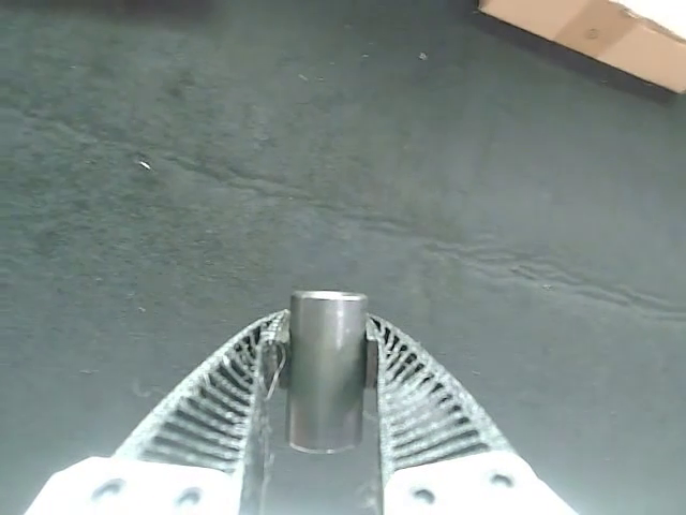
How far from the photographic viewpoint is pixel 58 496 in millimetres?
72

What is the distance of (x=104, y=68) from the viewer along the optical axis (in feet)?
0.98

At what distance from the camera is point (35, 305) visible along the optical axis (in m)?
0.26

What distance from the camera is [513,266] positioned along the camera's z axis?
32.9 centimetres

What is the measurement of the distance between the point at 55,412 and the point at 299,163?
0.19m

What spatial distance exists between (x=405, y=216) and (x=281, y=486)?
17.7 cm

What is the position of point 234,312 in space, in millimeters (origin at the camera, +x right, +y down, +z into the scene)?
(-60, 34, 280)

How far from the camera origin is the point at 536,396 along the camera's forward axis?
30.9 cm

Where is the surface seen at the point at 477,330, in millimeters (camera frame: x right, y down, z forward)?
(89, 49, 311)

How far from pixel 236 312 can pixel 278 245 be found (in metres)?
0.05

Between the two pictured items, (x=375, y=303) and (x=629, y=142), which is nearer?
(x=375, y=303)

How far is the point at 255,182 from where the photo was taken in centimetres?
30.2

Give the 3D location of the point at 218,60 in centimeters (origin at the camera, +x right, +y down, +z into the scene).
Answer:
(-7.8, -12.5, 31.8)

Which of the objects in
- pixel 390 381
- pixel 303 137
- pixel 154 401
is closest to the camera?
pixel 390 381

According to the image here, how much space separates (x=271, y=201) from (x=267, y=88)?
0.257ft

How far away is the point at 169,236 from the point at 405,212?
14.8cm

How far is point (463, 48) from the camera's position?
365mm

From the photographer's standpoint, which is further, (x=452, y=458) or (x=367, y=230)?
(x=367, y=230)

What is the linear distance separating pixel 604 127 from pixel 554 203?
0.277ft

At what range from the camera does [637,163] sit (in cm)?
37.7

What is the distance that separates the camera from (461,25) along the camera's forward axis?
370 millimetres

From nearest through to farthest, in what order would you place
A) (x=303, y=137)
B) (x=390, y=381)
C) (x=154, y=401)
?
(x=390, y=381) < (x=154, y=401) < (x=303, y=137)
